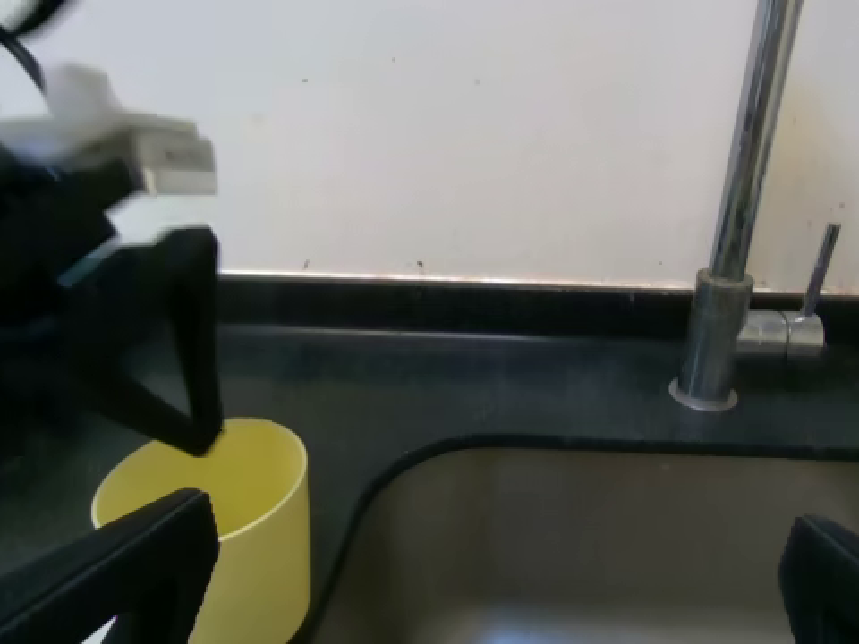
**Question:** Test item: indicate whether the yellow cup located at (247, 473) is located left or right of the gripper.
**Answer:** Left

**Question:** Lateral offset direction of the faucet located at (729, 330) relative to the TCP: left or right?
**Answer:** Right

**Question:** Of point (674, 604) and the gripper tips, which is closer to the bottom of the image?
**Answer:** Point (674, 604)

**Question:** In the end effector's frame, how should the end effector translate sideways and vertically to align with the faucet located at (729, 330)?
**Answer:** Right by 0.148 m and down by 0.110 m

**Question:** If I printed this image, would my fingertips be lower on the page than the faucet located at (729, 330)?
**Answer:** Yes

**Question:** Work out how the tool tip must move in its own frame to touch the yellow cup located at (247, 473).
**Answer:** Left by 0.118 m, down by 0.109 m and forward by 0.133 m

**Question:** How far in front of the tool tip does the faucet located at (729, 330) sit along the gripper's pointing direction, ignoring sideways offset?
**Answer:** About 0.276 m

